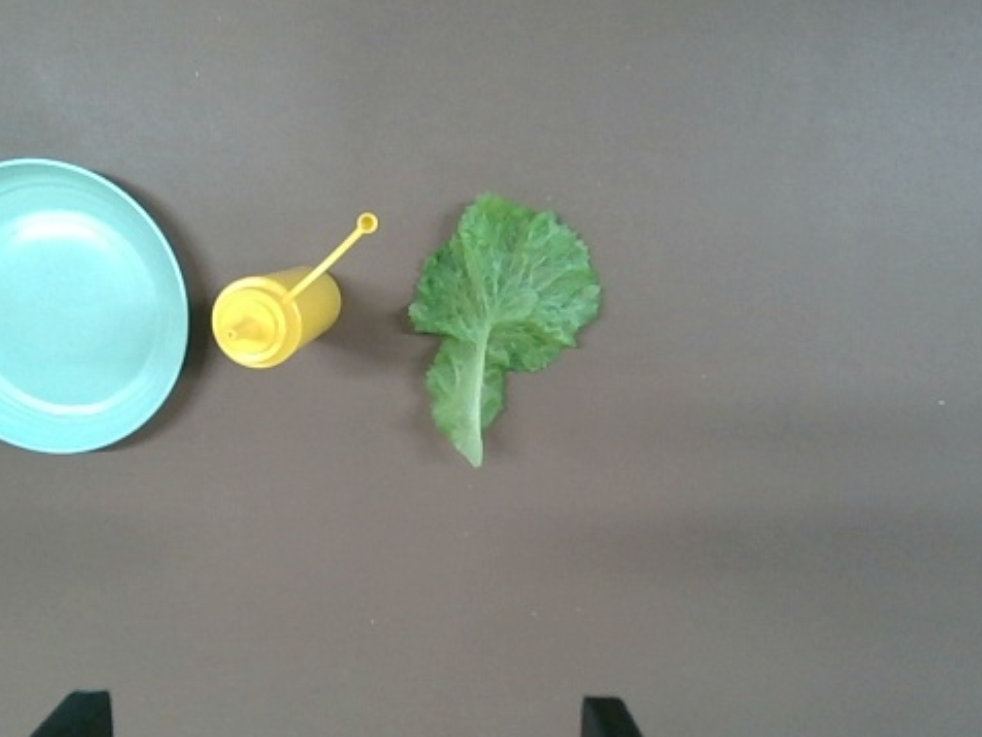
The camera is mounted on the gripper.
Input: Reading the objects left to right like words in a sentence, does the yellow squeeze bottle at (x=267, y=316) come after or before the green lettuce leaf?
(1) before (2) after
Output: 1
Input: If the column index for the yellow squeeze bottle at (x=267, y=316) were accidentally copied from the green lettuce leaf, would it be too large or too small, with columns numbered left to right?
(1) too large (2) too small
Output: 1
